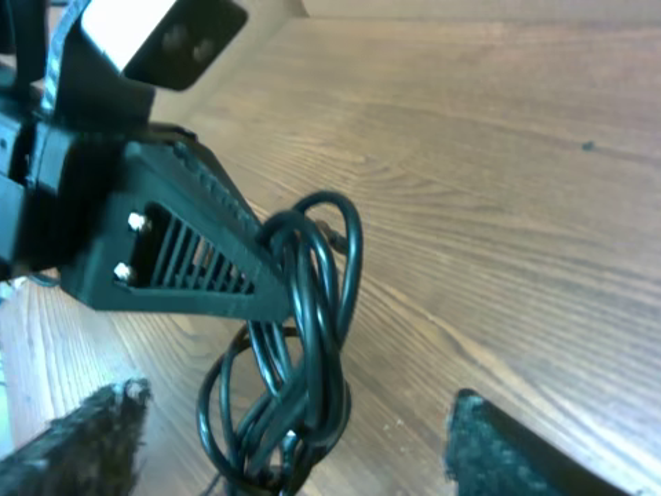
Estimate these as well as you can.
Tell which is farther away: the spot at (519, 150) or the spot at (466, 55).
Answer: spot at (466, 55)
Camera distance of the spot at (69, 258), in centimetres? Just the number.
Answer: 15.9
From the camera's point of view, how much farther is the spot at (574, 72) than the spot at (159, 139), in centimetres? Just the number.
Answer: 30.8
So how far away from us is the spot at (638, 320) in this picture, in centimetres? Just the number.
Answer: 31.4
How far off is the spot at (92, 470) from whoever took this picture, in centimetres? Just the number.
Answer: 7.0
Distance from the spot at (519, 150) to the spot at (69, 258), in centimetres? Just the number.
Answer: 41.1
